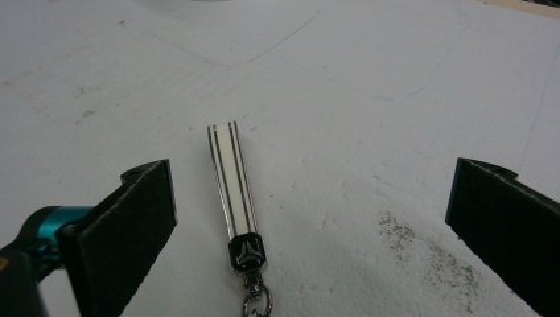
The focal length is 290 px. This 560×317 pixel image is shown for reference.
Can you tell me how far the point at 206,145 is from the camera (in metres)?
0.18

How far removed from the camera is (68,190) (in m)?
0.17

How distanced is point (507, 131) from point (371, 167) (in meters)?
0.10

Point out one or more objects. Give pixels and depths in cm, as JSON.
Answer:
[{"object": "black cap", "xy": [247, 254], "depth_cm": 13.1}, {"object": "keychain strap", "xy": [231, 189], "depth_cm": 15.3}, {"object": "white foam mat", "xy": [369, 79], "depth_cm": 22.1}, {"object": "metal swivel clasp", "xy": [256, 300], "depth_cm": 12.6}]

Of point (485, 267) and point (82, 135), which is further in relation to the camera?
point (82, 135)

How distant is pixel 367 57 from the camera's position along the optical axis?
9.47 inches

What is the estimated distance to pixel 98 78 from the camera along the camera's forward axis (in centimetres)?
23.8

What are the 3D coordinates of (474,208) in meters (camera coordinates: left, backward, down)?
(-0.056, -0.082, 0.014)

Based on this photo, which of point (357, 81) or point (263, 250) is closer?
point (263, 250)

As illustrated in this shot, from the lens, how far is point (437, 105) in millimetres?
201

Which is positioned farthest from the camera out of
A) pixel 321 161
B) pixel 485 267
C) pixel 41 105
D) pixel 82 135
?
pixel 41 105

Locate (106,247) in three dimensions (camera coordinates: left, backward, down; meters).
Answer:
(0.038, -0.062, 0.019)

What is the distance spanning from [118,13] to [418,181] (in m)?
0.34

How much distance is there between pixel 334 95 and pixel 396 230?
0.353 feet

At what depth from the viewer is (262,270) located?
135 mm

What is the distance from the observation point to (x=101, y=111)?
212mm

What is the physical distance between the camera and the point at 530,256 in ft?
0.22

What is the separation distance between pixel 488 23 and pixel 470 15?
19mm
